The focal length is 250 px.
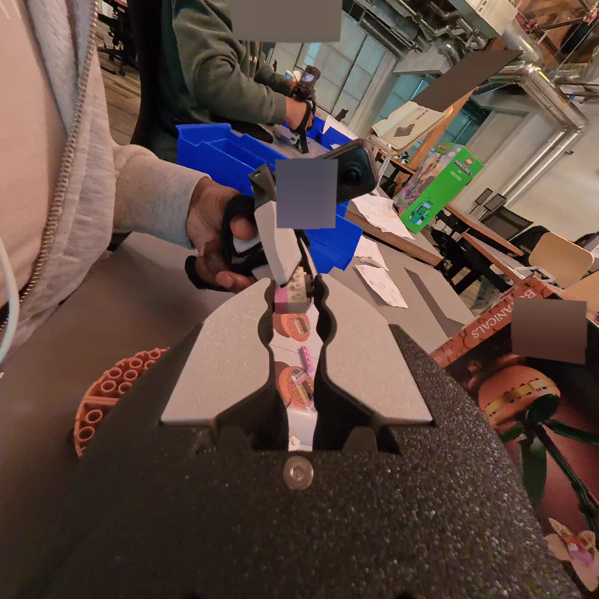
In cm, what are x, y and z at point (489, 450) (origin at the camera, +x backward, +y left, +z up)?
(-5.7, -4.3, -3.4)

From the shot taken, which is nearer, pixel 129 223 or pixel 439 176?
pixel 129 223

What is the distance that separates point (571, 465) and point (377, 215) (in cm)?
70.5

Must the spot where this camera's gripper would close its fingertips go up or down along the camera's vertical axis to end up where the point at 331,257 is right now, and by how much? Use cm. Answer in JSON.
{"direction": "up", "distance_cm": 5.8}

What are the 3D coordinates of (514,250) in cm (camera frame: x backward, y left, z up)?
(-221.6, -189.4, 42.8)

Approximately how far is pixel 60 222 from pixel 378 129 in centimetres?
122.8

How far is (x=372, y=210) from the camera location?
2.577ft

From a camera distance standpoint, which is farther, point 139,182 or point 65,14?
point 139,182

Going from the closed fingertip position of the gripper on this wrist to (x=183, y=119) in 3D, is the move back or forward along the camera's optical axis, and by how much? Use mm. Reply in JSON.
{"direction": "forward", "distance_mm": 626}

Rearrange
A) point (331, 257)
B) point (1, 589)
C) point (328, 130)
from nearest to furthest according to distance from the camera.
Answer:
point (1, 589)
point (331, 257)
point (328, 130)

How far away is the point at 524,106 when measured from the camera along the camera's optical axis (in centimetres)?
443.8

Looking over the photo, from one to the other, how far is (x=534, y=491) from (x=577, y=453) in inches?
1.64

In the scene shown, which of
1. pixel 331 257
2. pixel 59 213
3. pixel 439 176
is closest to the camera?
pixel 59 213

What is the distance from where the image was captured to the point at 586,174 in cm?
384.0

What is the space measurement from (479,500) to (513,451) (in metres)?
0.224

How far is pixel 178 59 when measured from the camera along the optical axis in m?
0.670

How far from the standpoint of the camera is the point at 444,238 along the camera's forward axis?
218.9cm

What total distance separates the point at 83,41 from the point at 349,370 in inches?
8.52

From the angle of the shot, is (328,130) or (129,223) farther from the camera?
(328,130)

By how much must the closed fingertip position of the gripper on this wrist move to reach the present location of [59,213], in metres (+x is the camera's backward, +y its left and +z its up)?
(-0.018, 0.152, 0.045)

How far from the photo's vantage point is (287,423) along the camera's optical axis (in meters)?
0.216

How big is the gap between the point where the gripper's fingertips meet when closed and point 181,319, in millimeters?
163

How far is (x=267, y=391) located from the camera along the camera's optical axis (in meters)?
0.070

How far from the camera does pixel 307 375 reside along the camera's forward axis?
0.891ft

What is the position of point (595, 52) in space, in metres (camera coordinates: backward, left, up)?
(-2.924, -3.442, 2.876)

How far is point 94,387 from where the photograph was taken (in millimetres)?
134

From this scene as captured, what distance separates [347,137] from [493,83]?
16.640 ft
